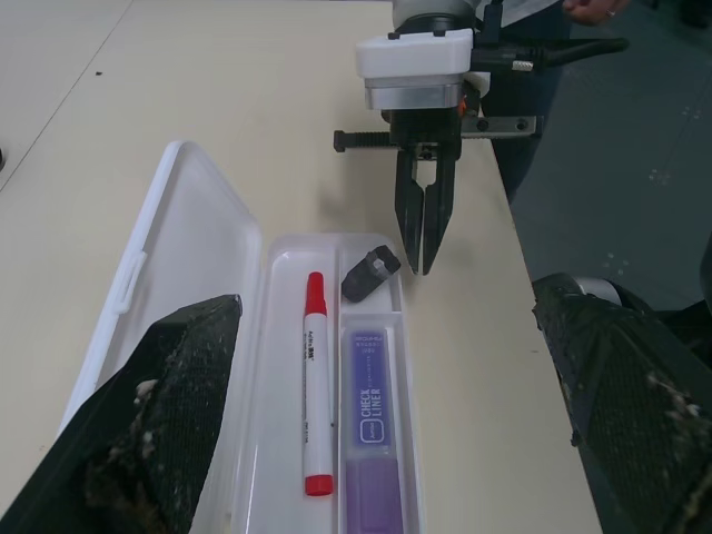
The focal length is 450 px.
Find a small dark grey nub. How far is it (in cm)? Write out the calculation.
Position in the image: (371, 272)
Opposite edges: (343, 296), (392, 253)
Span in pixels = √((392 - 343)² + (296 - 253)²) = 65 px
Actual span ≈ 4.1 cm
Depth = focal length × actual span / span in pixels = 450 × 4.1 / 65 = 28.4 cm
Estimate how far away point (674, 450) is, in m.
0.060
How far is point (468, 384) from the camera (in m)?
0.254
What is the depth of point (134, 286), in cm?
16.8
